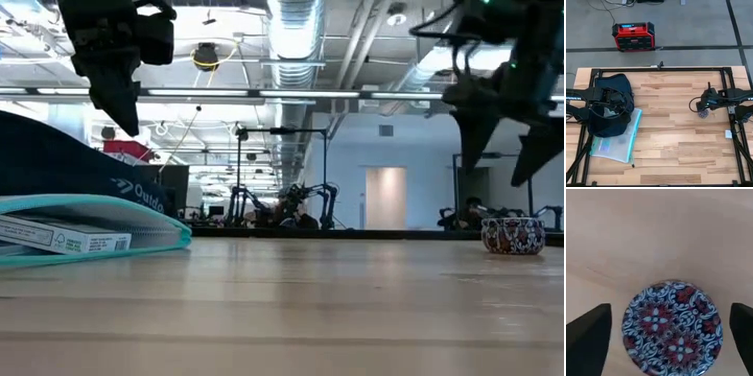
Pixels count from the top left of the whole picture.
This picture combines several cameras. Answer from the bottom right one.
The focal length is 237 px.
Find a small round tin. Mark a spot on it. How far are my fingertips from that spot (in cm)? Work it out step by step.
Where the fingertips would meet: pixel (675, 314), depth ≈ 10.9 cm
Small round tin: pixel (671, 329), depth ≈ 14.2 cm
Ahead = object depth − fingertip depth = 14.2 − 10.9 = 3.3 cm
Right of the fingertips ≈ 0.1 cm
Down from the fingertips ≈ 1.5 cm
Total distance = √(ahead² + right² + down²) = √(3.3² + 0.1² + 1.5²) = 3.6 cm
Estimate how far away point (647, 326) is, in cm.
14.5
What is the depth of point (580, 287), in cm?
19.4
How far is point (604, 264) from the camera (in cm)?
19.0
